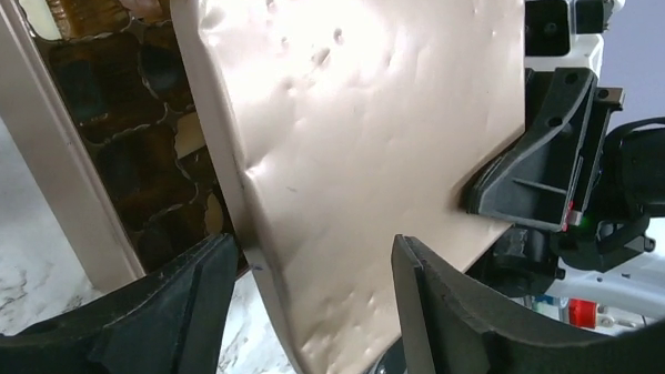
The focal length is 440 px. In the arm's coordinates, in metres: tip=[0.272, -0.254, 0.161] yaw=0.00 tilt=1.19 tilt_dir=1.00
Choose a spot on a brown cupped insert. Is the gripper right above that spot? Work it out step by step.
Brown cupped insert: pixel (120, 79)
Where the gripper would land: (295, 244)
Offset right in the picture ≈ -0.011 m
Offset up in the picture ≈ 0.074 m
Picture right, in the arm's axes = (cos(yaw), sin(yaw)) = (cos(0.00), sin(0.00)) = (1.000, 0.000)
Picture up, in the arm's axes = (-sin(yaw), cos(yaw)) = (0.000, 1.000)
Move = offset right × picture right + offset up × picture up = -0.011 × (1.000, 0.000) + 0.074 × (0.000, 1.000) = (-0.011, 0.074) m
Goal = tip + move = (0.272, -0.254) + (-0.011, 0.074) = (0.261, -0.180) m
Distance to move = √((-0.011)² + 0.074²) = 0.075 m
Lined up (within 0.02 m)? 0.075 ≥ 0.02, so no
